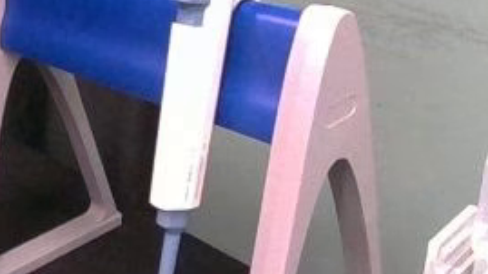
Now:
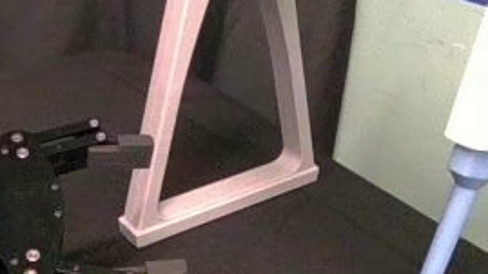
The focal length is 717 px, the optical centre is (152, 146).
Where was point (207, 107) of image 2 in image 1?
[32, 172]
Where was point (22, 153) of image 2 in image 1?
out of view
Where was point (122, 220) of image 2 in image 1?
out of view
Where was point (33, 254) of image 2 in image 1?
out of view
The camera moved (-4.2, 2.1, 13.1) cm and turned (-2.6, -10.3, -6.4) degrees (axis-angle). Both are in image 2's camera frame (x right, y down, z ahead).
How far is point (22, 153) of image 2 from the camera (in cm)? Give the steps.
In image 1: out of view, so can't triangulate
Estimated depth: about 34.8 cm
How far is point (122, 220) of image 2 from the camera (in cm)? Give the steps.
In image 1: out of view, so can't triangulate
Estimated depth: about 50.8 cm
